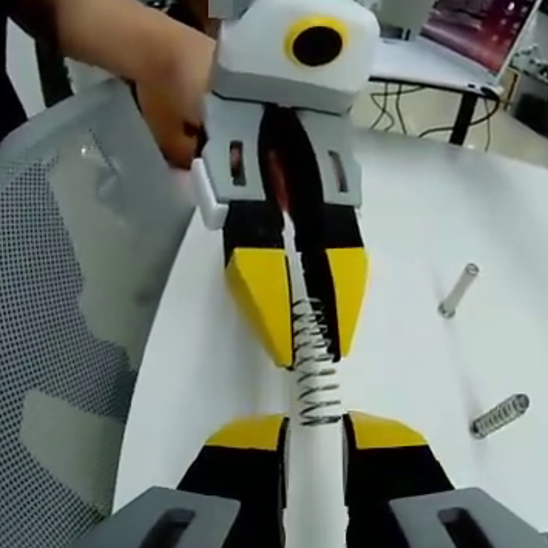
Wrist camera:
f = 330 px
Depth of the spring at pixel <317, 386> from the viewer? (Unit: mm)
about 123 mm
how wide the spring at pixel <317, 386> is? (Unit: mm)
about 16 mm
